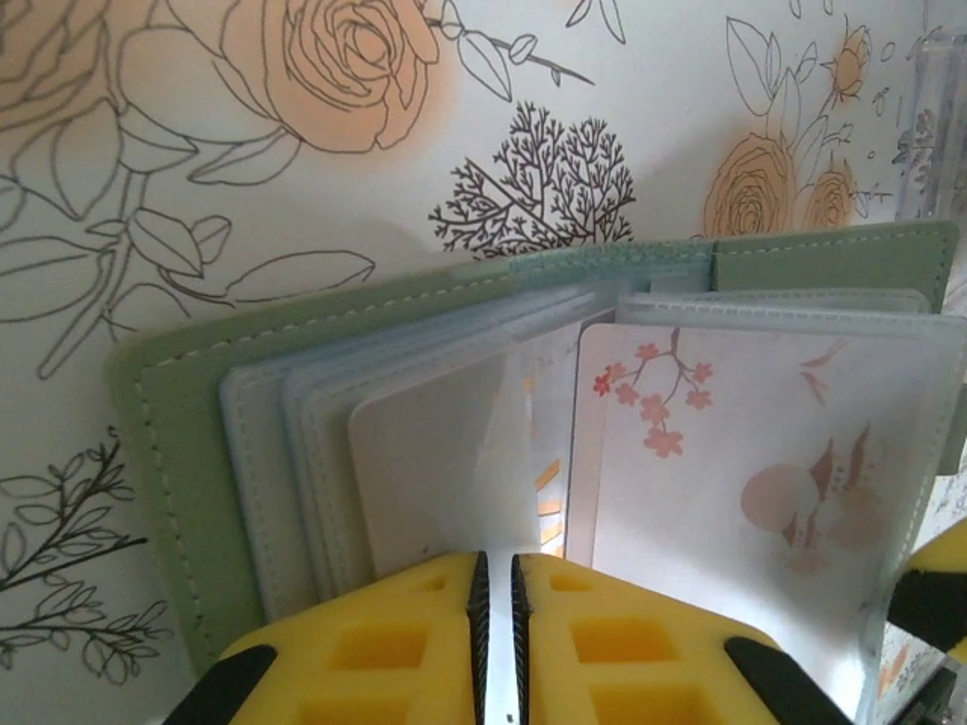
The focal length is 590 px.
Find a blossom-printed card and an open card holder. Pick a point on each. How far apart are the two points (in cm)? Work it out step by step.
Blossom-printed card: pixel (757, 484), depth ≈ 9.5 cm
Open card holder: pixel (168, 453), depth ≈ 6.9 cm
Offset in the image plane ≈ 8.2 cm
Depth offset = 9.5 - 6.9 = 2.6 cm
Straight-line distance = √(offset in the image plane² + depth offset²) = √(8.2² + 2.6²) = 8.6 cm
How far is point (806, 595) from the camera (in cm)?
9.9
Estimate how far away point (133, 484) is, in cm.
7.1
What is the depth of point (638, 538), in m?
0.106
